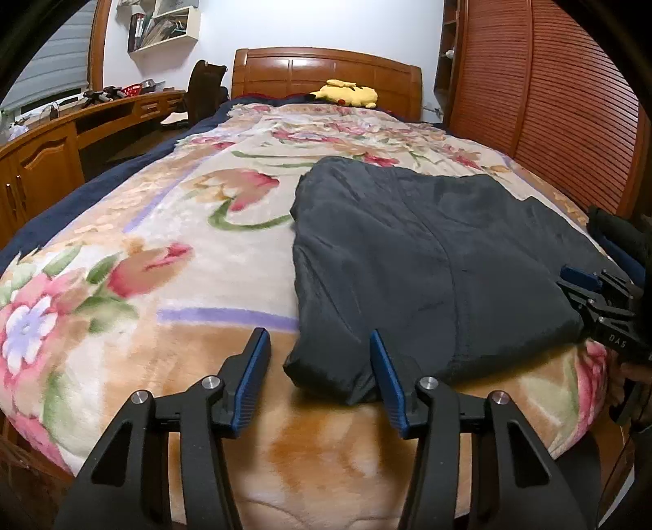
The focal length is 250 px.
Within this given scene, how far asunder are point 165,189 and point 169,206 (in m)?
0.076

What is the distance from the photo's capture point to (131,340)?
0.117m

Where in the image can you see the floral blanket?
(122, 265)

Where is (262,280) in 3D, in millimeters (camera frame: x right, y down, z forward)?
(-42, 5, 180)

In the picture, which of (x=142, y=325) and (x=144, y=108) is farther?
(x=144, y=108)

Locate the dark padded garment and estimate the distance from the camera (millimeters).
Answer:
[428, 261], 134 millimeters

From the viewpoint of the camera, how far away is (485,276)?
0.124 metres

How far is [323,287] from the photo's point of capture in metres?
0.123

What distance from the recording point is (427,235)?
15.7 cm

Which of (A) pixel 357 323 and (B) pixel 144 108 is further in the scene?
(B) pixel 144 108

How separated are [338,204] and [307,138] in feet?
1.815

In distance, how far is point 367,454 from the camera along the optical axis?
0.287 ft

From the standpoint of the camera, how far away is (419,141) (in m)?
0.808

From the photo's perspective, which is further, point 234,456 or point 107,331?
point 107,331

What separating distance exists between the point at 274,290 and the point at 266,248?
0.197 feet

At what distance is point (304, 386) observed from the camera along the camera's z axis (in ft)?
0.336

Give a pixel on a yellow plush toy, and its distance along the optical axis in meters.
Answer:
(346,93), 1.335 meters

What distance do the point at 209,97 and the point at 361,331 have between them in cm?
149.5

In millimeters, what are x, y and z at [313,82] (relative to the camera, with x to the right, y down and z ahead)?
(-49, -1346, 1415)

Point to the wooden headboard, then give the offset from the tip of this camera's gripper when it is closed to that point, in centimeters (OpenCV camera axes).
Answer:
[326, 69], offset (3.9, -149.4, 124.7)

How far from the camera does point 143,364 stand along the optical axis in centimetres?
10.5
